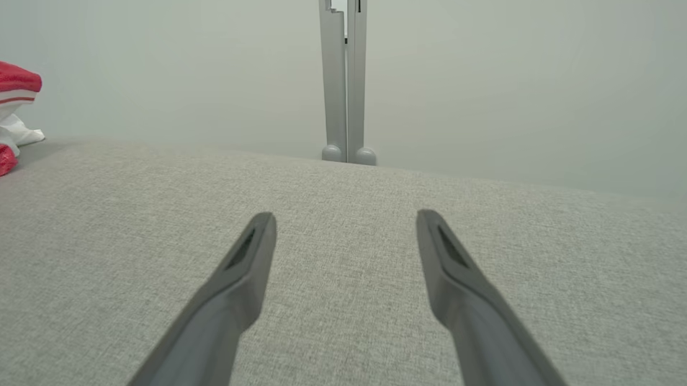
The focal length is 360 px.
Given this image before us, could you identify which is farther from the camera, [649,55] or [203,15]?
[203,15]

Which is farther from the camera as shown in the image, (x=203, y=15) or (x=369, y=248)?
(x=203, y=15)

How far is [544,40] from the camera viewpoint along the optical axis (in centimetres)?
49.4

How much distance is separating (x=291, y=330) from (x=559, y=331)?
13.4 cm

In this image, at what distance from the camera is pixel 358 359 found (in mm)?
166

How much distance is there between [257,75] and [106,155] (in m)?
0.33

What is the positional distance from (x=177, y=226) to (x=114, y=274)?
2.05 inches

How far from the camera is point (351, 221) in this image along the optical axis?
0.26m

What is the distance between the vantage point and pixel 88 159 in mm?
363

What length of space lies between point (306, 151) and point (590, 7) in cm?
48.6

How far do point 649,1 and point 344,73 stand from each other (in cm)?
41.6

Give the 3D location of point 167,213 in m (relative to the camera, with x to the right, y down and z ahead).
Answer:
(-0.135, 0.016, 0.268)

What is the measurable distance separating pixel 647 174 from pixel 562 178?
0.385ft

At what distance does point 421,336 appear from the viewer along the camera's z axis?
6.92 inches

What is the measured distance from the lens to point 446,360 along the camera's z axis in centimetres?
16.5

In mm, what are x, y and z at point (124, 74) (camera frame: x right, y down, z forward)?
(-456, -247, 719)

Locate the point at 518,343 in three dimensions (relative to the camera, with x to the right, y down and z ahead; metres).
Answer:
(0.033, 0.028, 0.066)

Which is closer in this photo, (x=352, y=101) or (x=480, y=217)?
(x=480, y=217)

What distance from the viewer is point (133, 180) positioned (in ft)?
1.03

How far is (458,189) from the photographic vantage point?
0.995ft

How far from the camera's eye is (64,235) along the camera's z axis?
0.25 meters

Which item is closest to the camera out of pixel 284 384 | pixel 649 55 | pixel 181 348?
pixel 181 348

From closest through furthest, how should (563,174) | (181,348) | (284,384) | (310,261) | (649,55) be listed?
1. (181,348)
2. (284,384)
3. (310,261)
4. (649,55)
5. (563,174)
